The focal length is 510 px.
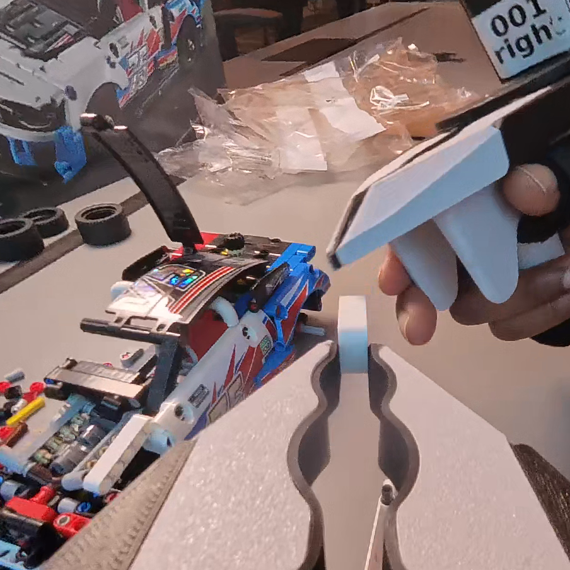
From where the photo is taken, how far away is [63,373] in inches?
10.03

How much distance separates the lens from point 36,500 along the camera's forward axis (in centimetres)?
21.9

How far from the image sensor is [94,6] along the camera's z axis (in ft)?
1.985

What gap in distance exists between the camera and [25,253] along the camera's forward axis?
1.636 ft

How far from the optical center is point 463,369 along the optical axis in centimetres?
29.5

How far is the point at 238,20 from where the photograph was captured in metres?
1.056

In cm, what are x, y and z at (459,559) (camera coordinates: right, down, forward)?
(2.5, 4.0, 6.3)

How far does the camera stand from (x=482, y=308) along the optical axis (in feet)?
0.727

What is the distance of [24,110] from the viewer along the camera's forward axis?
1.859ft

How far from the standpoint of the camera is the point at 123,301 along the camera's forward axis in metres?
0.271

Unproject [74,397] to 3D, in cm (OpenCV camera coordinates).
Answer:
(-10.1, 6.0, 26.0)
